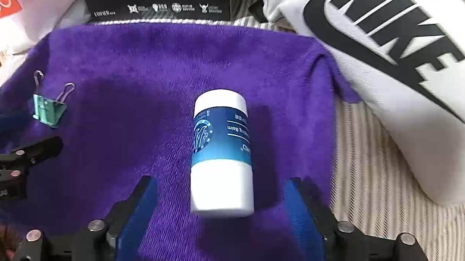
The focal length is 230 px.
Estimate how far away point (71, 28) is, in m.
0.222
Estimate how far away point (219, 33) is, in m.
0.188
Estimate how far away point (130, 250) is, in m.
0.071
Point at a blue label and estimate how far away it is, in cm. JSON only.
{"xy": [222, 155], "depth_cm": 12.2}
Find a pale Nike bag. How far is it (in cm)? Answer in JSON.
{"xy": [385, 43], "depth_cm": 11.1}
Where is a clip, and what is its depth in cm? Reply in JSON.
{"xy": [49, 110], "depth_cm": 17.6}
